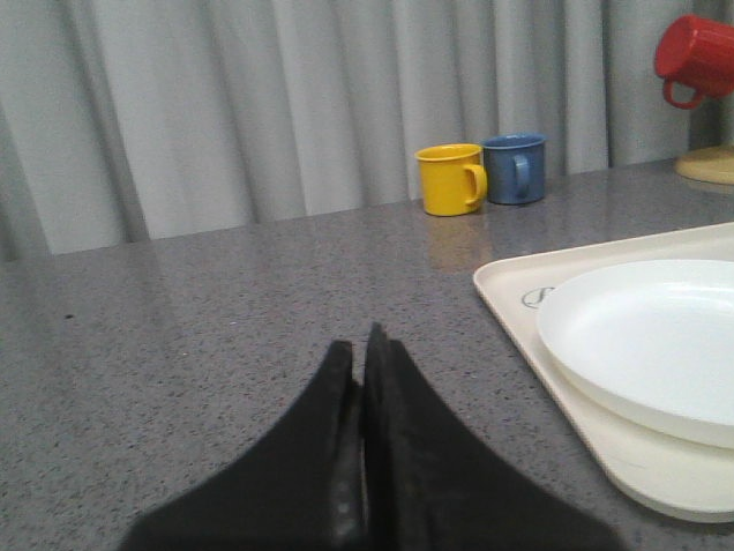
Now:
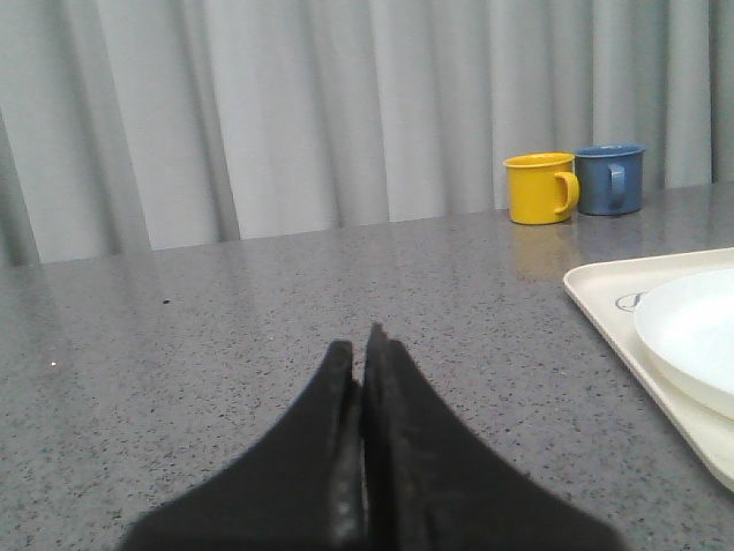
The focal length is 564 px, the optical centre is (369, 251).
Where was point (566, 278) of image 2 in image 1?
[476, 277]
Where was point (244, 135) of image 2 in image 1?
[145, 130]
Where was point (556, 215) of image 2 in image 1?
[467, 206]
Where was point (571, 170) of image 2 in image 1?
[479, 161]
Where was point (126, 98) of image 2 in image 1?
[9, 92]
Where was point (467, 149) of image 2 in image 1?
[381, 141]
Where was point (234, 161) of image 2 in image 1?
[137, 157]
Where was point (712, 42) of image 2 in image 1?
[606, 34]
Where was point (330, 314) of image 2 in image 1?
[246, 324]
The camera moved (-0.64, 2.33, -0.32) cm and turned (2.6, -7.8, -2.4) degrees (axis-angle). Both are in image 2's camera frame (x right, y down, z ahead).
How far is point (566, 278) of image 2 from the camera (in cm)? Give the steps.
Same point in image 1: (476, 277)
Lens distortion: small
Corrected for the turn = (476, 277) rotated by (-2.6, 7.8, 2.4) degrees = (557, 310)
Disparity in y = 310 - 278 = 32 px
Pixels from centre = 310 - 251 = 59 px
Depth = (focal length * move down - pixels from centre * move ahead) / disparity = (564 * 2.33 - 59 * (-0.32)) / 32 = (1314.12 - (-18.88)) / 32 = 1333 / 32 = 41.7 cm
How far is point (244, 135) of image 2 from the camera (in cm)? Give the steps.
Same point in image 1: (145, 130)
Lens distortion: small
Corrected for the turn = (145, 130) rotated by (-2.6, 7.8, 2.4) degrees = (236, 154)
Disparity in y = 154 - 135 = 19 px
Pixels from centre = 154 - 251 = -97 px
Depth = (focal length * move down - pixels from centre * move ahead) / disparity = (564 * 2.33 - (-97) * (-0.32)) / 19 = (1314.12 - 31.04) / 19 = 1283.08 / 19 = 67.5 cm
